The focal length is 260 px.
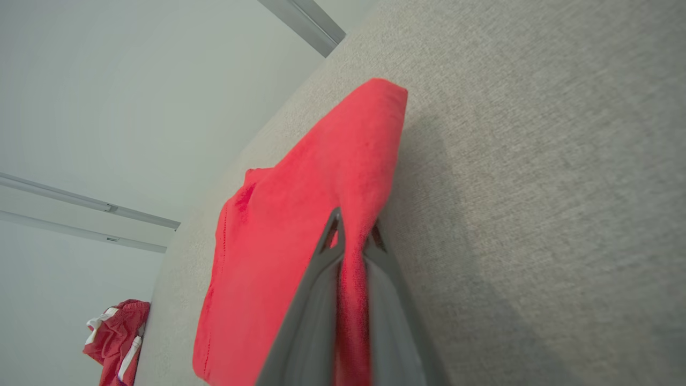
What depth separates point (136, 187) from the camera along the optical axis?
0.936 meters

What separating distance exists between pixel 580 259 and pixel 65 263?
1.283 metres

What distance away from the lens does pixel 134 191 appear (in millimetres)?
949

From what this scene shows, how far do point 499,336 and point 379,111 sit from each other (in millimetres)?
107

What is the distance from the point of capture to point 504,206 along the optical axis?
0.117 meters

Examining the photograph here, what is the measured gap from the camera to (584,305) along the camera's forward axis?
90mm

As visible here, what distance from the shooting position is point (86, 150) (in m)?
0.772

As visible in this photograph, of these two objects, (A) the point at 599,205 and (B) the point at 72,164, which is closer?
(A) the point at 599,205

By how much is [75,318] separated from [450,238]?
1189 mm

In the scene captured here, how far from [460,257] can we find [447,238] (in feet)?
0.036

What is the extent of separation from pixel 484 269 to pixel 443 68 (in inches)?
5.02

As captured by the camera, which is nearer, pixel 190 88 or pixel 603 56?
pixel 603 56

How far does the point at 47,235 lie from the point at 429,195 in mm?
1263

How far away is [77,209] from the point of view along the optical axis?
3.095ft

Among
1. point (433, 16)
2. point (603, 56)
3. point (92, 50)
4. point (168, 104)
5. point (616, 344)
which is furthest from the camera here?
point (168, 104)

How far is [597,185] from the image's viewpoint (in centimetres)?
9.7

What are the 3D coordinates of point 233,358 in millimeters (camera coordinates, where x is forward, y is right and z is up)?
(174, -72, -111)

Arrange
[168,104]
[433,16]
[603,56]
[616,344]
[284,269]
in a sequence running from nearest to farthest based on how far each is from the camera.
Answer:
1. [616,344]
2. [603,56]
3. [284,269]
4. [433,16]
5. [168,104]

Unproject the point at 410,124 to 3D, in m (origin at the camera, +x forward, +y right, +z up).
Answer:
(0.173, 0.044, 0.044)

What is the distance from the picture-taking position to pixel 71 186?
89.4 cm

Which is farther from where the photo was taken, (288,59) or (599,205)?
(288,59)

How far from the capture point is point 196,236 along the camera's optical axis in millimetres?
429

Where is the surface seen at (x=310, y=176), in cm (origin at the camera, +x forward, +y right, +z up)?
(15.8, -1.9, 0.9)
